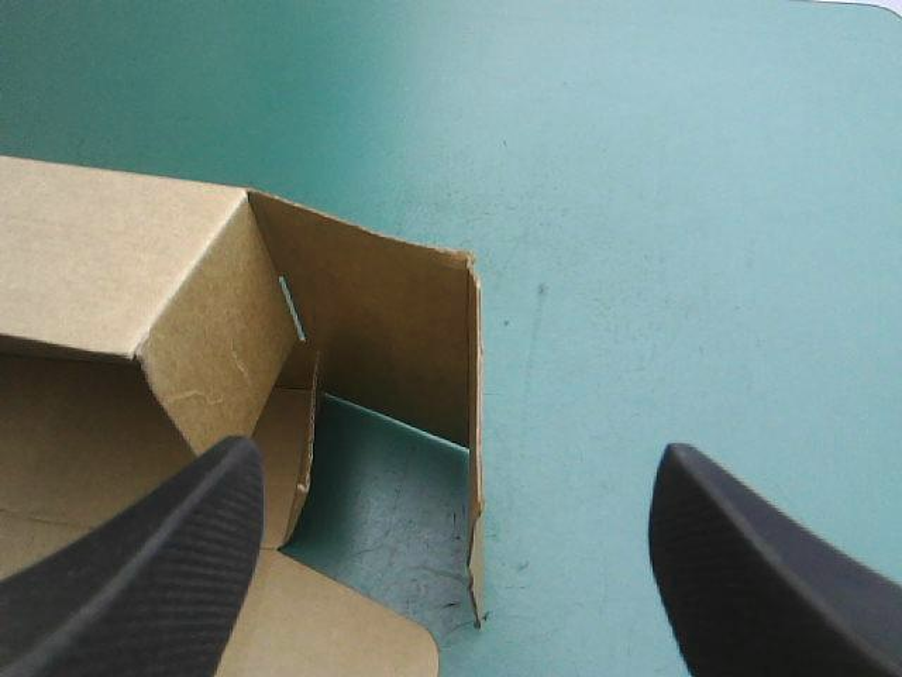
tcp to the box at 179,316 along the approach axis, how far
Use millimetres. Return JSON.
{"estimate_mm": 162}
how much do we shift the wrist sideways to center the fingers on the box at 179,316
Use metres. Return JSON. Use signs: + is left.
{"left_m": 0.112}
